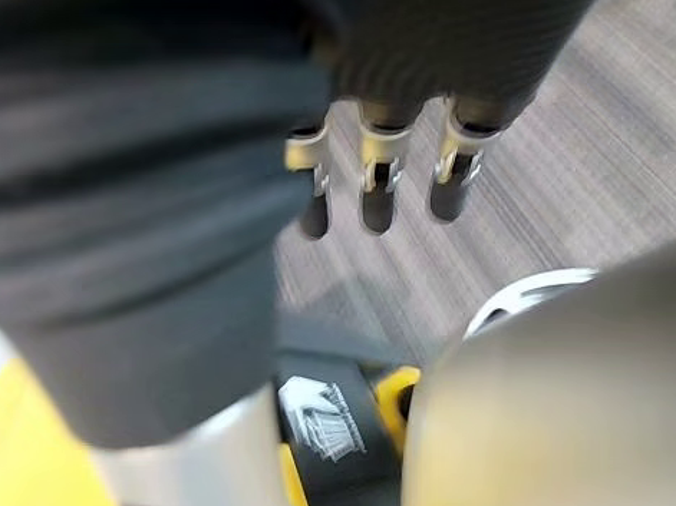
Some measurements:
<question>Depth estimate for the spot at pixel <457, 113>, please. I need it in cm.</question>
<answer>11.8</answer>
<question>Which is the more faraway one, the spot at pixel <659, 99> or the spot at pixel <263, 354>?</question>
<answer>spot at pixel <659, 99></answer>
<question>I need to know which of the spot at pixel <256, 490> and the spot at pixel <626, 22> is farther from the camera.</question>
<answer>spot at pixel <626, 22></answer>
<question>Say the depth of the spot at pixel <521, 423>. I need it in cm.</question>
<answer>7.1</answer>
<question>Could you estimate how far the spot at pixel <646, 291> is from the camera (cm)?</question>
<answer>6.2</answer>
